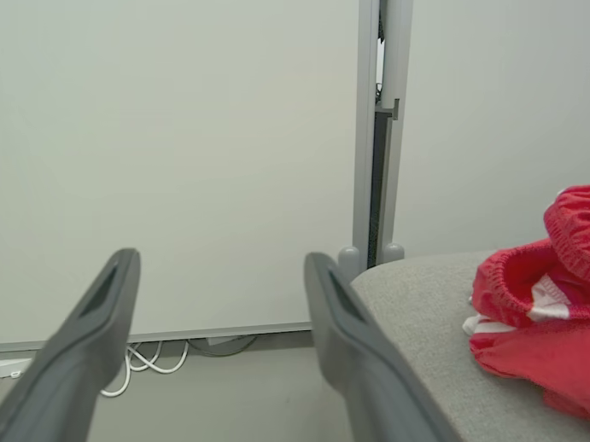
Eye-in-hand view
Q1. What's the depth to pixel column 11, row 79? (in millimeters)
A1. Pixel column 11, row 79 sits about 615 mm away.

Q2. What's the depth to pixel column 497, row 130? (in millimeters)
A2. Pixel column 497, row 130 sits about 764 mm away.

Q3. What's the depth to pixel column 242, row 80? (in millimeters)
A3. Pixel column 242, row 80 sits about 673 mm away.

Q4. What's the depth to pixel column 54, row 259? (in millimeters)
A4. Pixel column 54, row 259 sits about 734 mm away.

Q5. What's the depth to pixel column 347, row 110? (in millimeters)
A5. Pixel column 347, row 110 sits about 717 mm away.

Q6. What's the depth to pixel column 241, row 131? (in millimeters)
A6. Pixel column 241, row 131 sits about 702 mm away.

